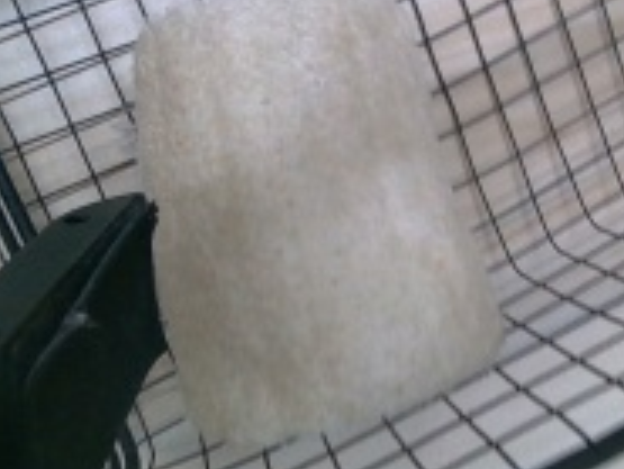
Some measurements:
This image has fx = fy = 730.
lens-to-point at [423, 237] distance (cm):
13
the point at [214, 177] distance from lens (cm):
12
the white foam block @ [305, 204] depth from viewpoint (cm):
12
